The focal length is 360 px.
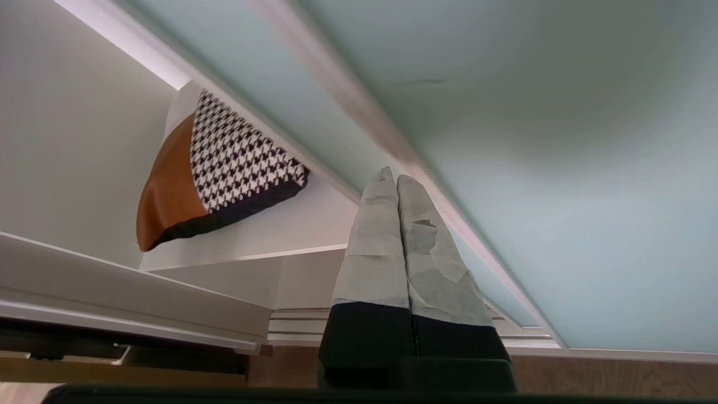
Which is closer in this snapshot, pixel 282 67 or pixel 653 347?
pixel 282 67

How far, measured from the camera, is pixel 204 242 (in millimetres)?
700

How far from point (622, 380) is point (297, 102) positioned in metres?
0.889

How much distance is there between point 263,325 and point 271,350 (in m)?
0.122

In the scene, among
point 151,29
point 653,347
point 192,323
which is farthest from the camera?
point 192,323

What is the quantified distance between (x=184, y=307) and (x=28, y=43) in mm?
627

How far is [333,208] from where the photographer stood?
560 mm

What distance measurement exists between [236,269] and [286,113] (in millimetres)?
927

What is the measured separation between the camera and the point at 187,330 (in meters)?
0.896

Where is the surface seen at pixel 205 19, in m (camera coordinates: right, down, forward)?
(-0.057, -0.067, 0.130)

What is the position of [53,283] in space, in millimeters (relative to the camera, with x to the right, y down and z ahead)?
(-580, 149, 673)

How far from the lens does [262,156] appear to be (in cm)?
53.8

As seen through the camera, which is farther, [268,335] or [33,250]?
[268,335]

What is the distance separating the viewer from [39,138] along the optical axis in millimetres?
668

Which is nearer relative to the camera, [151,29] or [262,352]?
[151,29]

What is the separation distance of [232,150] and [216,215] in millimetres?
124

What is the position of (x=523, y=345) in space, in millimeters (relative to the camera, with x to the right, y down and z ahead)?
(349, 308, 781)

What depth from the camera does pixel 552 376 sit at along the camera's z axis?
0.788 metres

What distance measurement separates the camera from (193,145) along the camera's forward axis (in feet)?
2.042

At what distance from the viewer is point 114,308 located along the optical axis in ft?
2.484

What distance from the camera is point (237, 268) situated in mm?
1020

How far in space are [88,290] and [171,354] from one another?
0.378m

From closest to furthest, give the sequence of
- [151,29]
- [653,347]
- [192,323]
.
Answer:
[151,29] < [653,347] < [192,323]
